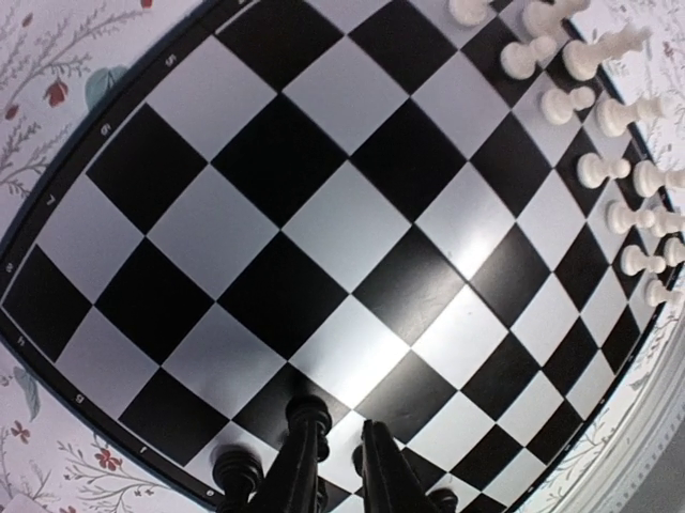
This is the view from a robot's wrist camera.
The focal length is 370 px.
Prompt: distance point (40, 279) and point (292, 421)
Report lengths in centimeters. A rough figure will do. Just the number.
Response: 10

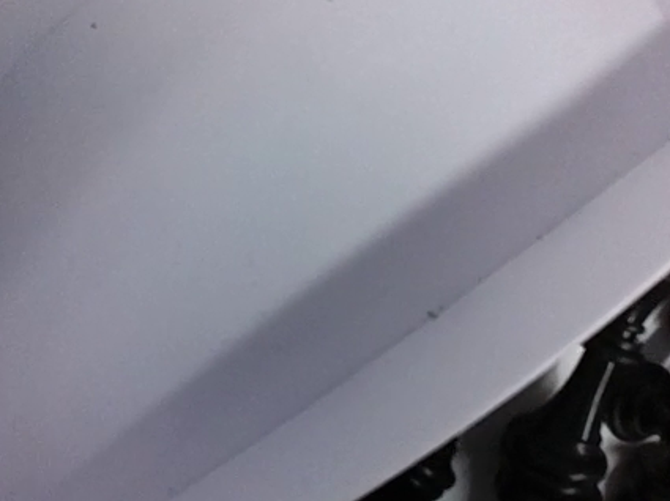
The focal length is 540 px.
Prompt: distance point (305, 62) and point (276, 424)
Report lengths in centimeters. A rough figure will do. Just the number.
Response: 6

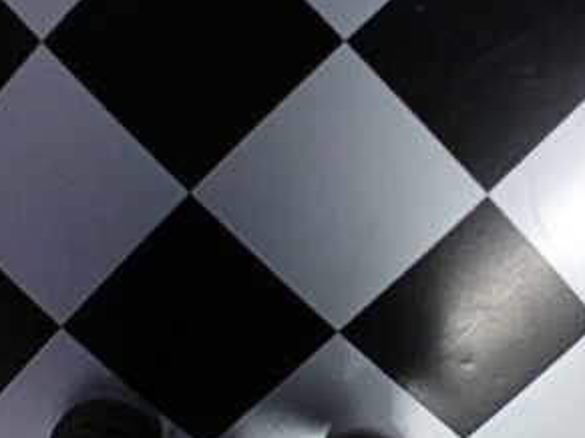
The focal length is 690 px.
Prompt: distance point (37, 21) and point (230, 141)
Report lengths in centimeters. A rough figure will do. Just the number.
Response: 3

